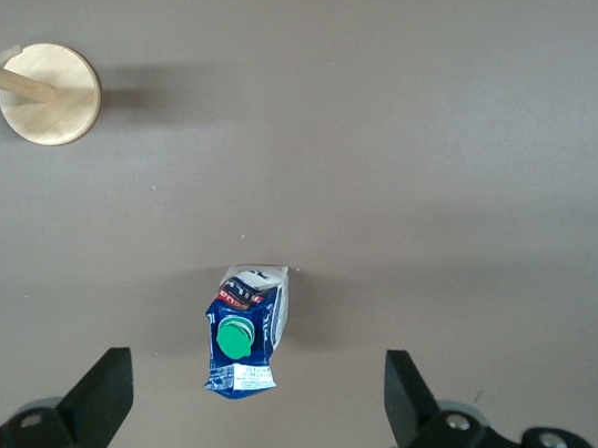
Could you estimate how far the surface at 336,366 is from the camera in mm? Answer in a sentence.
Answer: The camera is separated from the surface at 336,366 by 585 millimeters.
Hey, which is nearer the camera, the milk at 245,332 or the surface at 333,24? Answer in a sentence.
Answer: Looking at the milk at 245,332 and the surface at 333,24, the camera sits closer to the milk at 245,332.
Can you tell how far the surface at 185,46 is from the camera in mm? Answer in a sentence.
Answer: Along the camera's viewing axis, the surface at 185,46 is 528 millimeters out.
